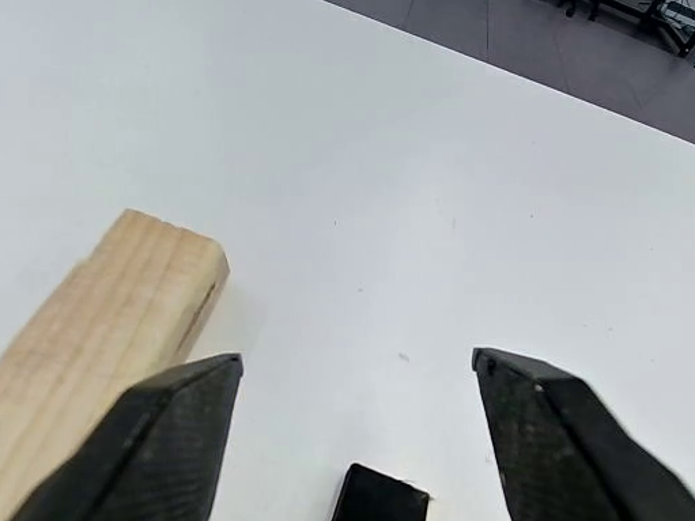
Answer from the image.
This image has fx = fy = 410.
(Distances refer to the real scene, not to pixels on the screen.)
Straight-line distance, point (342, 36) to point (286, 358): 268 mm.
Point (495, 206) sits 246 mm from the camera.
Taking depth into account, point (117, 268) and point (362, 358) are 93 mm apart.
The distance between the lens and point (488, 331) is 187 mm.
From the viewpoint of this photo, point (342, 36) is 333 mm away.
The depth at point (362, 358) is 166 mm.
